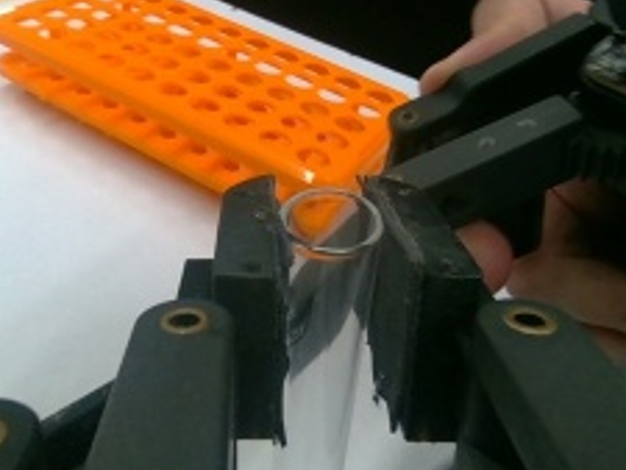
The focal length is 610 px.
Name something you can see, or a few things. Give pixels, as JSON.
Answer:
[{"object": "clear test tube", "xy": [315, 387]}]

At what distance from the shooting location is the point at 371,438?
0.250 m

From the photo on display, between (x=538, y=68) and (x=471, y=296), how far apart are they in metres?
0.101

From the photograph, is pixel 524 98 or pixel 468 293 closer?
pixel 468 293

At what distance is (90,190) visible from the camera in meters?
0.321

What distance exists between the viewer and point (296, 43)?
0.502m

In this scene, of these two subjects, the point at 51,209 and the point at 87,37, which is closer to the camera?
the point at 51,209

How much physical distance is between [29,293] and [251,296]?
0.720 ft

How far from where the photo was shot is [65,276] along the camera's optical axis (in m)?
0.273

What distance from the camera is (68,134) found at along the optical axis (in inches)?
13.91

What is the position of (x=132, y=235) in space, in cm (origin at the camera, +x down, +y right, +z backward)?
(0.0, -9.3, -30.3)

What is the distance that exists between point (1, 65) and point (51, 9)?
0.050 metres

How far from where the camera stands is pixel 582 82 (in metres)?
0.144

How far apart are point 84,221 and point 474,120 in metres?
0.216

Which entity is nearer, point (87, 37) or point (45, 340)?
point (45, 340)

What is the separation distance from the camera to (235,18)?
514 mm

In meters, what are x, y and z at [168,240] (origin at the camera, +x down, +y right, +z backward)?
(0.003, -0.075, -0.307)

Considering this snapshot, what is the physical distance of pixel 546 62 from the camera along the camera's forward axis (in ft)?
0.517
